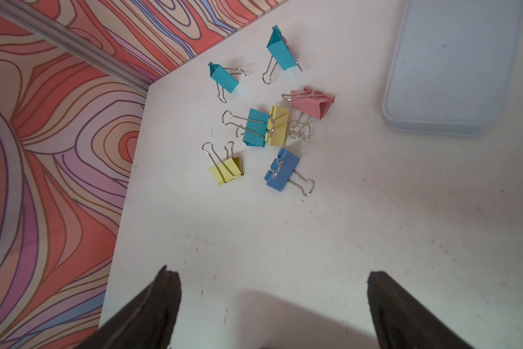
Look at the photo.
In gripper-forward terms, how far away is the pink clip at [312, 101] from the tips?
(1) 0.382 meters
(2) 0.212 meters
2
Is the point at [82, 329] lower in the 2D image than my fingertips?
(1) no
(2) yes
2
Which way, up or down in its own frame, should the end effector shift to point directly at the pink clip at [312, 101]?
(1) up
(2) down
1
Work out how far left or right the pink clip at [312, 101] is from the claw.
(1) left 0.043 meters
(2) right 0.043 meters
2
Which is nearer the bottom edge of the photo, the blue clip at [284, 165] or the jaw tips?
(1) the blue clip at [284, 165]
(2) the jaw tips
2
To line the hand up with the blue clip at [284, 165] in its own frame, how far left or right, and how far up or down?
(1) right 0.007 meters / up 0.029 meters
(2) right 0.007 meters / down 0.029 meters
2
